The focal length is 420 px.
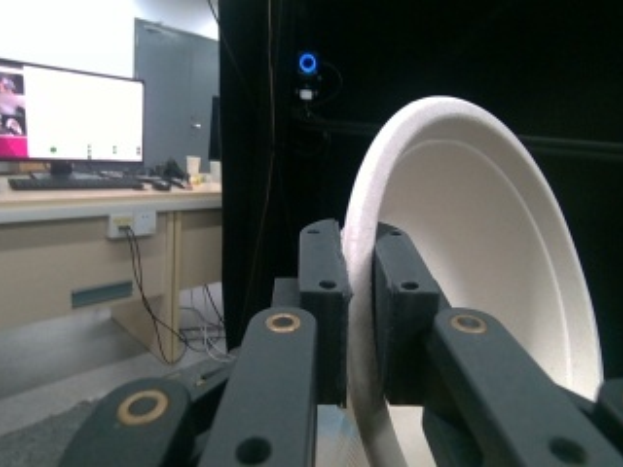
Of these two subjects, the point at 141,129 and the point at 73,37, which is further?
the point at 73,37

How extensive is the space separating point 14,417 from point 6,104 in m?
1.067

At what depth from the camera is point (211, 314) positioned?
2130 mm

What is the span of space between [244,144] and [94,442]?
1.465m

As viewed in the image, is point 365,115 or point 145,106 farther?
point 145,106

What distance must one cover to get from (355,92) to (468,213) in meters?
1.306

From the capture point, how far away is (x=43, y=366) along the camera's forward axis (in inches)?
65.19

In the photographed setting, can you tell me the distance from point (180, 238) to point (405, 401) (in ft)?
5.547

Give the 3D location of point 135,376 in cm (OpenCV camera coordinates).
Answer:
(-69.9, 56.8, 166.5)

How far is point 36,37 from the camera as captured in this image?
3.523 m

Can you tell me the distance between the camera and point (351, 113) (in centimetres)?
142.6

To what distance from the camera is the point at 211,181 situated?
75.09 inches

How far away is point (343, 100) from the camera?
1.442 m

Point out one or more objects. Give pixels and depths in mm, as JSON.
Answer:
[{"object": "plate", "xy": [479, 263], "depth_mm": 189}]

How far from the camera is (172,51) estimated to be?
173.39 inches

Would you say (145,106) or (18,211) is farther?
(145,106)

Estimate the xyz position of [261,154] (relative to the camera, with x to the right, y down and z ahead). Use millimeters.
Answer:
(-175, -277, 1487)

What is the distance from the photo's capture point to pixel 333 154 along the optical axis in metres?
1.510
